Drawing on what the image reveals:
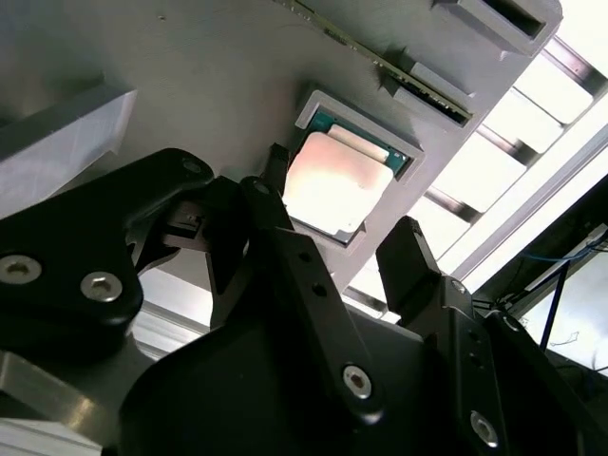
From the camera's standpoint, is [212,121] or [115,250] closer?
[115,250]

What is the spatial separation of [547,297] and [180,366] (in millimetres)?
1337

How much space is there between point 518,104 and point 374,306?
0.140m

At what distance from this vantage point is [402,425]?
0.220ft

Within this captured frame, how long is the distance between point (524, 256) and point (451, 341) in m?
1.347

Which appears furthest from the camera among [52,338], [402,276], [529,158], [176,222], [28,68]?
[529,158]

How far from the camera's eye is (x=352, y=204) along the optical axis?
0.176 meters

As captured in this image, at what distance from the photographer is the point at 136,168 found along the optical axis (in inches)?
3.81

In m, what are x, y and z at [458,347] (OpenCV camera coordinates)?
(0.036, 0.028, 0.086)

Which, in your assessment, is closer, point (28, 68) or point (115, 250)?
point (115, 250)

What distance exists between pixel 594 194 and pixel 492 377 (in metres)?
1.107

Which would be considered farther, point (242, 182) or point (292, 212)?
point (292, 212)

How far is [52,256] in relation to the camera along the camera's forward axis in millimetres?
66

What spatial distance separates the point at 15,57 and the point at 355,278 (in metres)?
0.198

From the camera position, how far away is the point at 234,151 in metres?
0.179

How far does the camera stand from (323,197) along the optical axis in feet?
0.570

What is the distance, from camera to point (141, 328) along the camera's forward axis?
25.4 centimetres

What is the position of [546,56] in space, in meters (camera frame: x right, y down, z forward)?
(0.105, -0.073, 0.160)

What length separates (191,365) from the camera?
0.202 ft

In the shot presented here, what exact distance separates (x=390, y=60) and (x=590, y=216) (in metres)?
1.033

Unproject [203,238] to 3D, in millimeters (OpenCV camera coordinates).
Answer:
(-29, 4, 109)

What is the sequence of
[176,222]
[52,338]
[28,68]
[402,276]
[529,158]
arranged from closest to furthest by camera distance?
1. [52,338]
2. [176,222]
3. [402,276]
4. [28,68]
5. [529,158]

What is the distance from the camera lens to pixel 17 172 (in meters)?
0.107
